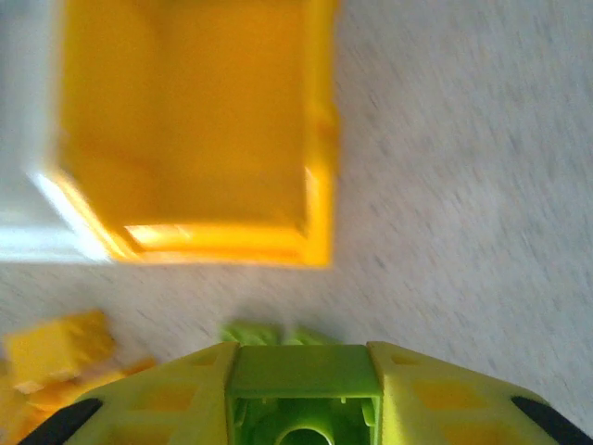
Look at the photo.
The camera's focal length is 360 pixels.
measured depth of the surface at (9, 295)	10 inches.
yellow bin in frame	Yes.
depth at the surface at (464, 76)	8 inches.
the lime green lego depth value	3 inches.
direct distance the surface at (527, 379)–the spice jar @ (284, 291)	Not in view.
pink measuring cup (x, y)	Not in the image.
